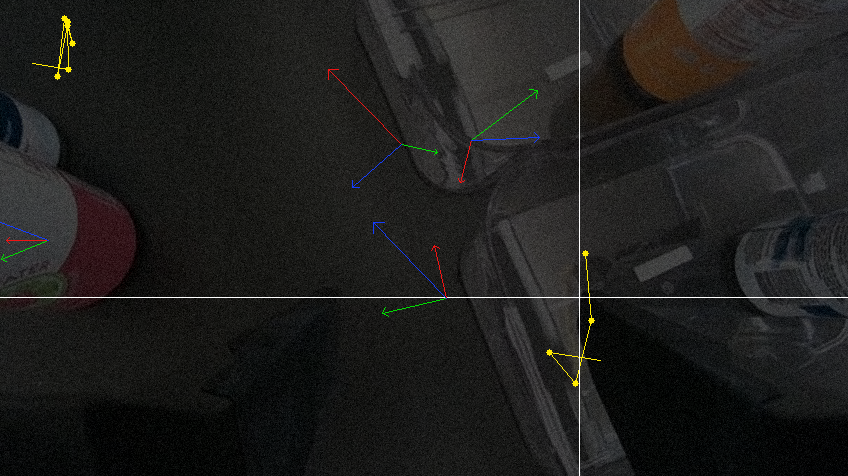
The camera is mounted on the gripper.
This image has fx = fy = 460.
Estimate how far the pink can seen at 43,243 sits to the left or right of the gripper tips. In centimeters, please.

Left 15.6 cm

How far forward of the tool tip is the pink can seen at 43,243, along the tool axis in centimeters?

6.5 cm

